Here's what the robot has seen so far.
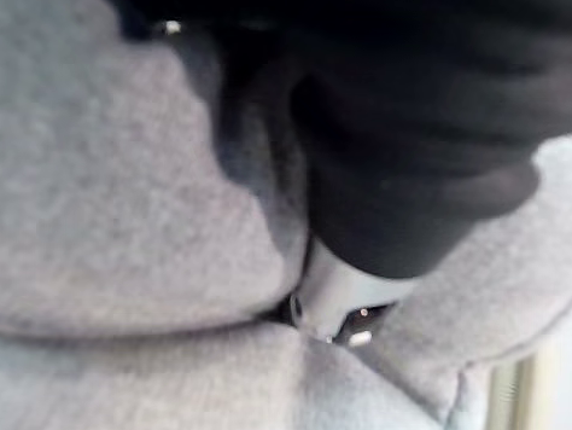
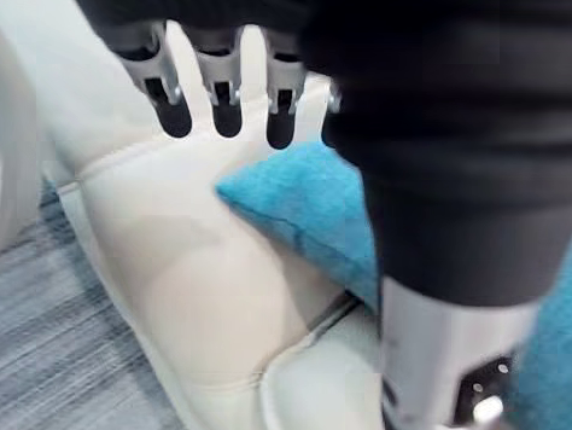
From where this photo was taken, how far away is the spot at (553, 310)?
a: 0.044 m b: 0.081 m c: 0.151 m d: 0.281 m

c

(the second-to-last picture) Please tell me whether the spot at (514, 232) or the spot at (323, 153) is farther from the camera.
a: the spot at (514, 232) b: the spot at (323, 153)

a

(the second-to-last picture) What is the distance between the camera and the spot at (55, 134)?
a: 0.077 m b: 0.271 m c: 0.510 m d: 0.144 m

a

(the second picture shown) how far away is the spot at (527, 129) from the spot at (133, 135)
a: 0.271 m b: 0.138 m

a

